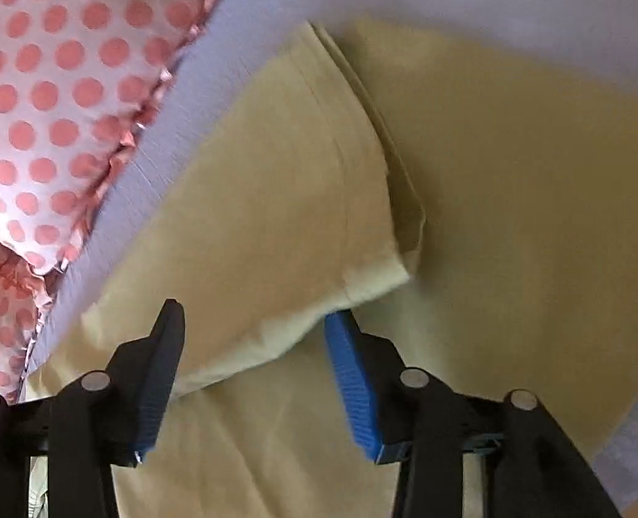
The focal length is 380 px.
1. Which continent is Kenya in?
Africa
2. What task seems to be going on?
A gripper seems to be folding or handling a tan cloth.
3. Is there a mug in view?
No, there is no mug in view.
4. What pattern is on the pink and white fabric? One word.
Dots
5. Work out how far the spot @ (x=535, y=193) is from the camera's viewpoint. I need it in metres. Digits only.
0.107
